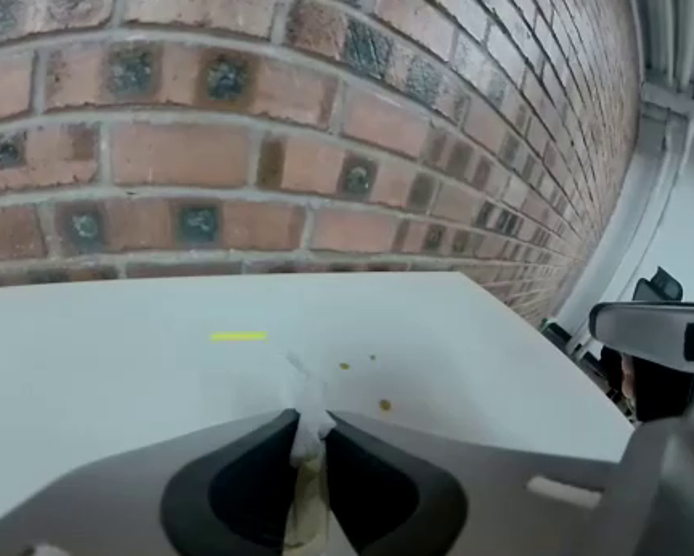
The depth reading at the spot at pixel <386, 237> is 31.0 cm.
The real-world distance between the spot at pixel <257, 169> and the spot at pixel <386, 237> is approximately 17.9 cm.
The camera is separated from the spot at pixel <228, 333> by 15.6 cm.
